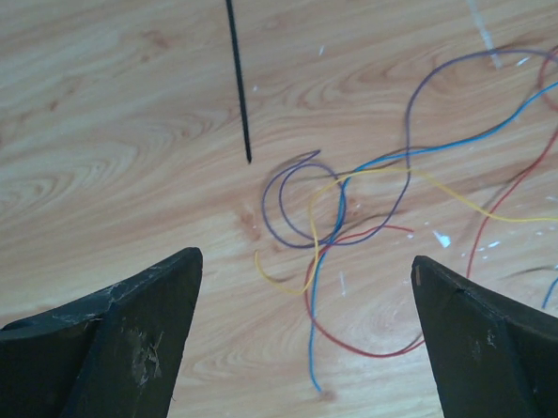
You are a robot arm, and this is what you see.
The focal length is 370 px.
How far would my fingertips travel in a straight line to get to the black strip?
1: 24.0 cm
2: 52.6 cm
1
How far would my fingertips travel in a straight line to get to the thin white scrap seen at (445, 240)?
1: 11.3 cm
2: 36.3 cm
3: 20.2 cm
3
